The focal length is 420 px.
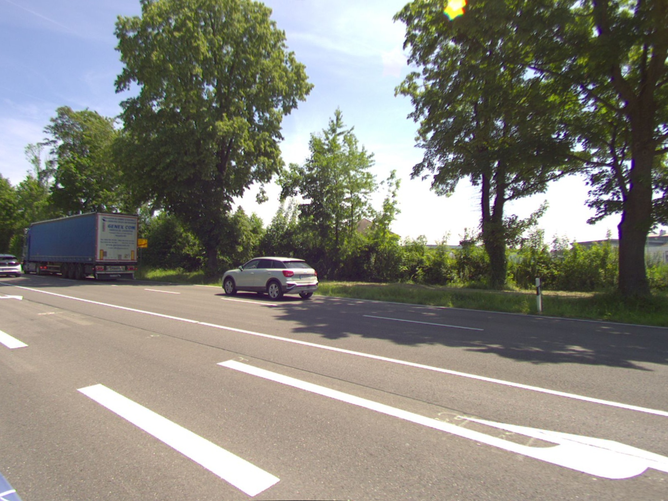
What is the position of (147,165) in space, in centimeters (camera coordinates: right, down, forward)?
(-1220, -539, 2636)

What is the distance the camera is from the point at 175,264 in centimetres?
3336

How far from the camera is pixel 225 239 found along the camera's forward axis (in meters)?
25.8

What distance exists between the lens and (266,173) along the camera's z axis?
2527 centimetres

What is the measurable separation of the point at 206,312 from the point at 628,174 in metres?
14.2

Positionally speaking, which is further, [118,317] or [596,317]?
[596,317]

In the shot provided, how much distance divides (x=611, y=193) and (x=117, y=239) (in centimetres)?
2356

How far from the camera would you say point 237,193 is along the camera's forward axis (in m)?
26.2

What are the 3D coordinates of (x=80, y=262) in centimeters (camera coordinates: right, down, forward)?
(-1582, 75, 2490)

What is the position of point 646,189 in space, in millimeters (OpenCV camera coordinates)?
(9492, -1820, 13471)

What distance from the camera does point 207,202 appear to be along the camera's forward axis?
25820 millimetres

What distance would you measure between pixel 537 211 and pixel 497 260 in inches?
118

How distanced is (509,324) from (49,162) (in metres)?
74.8

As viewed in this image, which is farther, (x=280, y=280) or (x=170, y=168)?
(x=170, y=168)

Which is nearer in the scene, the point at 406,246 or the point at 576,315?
the point at 576,315

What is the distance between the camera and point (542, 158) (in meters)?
14.3

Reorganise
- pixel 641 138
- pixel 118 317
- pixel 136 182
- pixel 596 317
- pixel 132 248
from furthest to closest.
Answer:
pixel 136 182
pixel 132 248
pixel 641 138
pixel 596 317
pixel 118 317

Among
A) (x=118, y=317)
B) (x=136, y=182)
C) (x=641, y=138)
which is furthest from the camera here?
(x=136, y=182)

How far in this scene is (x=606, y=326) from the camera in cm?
1019

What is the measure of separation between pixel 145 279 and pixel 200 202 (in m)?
6.56

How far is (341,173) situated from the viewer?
2587cm

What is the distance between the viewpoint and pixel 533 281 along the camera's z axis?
25.1m

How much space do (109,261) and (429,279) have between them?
19.1 m
